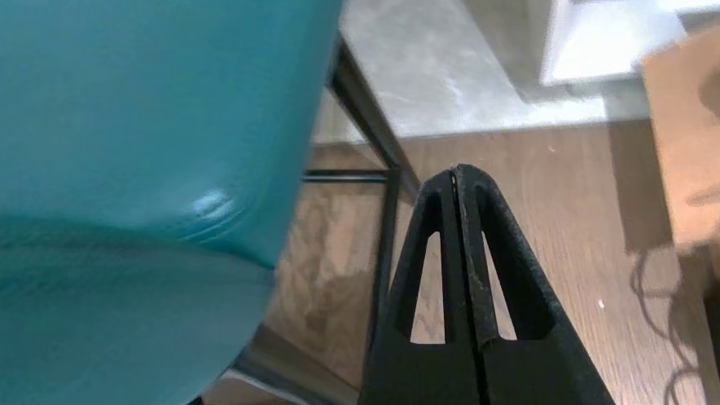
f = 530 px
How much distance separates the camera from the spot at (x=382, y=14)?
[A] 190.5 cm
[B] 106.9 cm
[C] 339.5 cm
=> B
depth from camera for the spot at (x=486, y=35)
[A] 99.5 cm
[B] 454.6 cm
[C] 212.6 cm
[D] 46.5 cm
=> A
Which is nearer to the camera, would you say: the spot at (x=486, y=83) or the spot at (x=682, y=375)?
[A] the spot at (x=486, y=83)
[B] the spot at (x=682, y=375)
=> B
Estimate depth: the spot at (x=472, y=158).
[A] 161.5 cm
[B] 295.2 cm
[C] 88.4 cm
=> C
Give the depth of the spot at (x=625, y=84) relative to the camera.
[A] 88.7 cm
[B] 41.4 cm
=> A
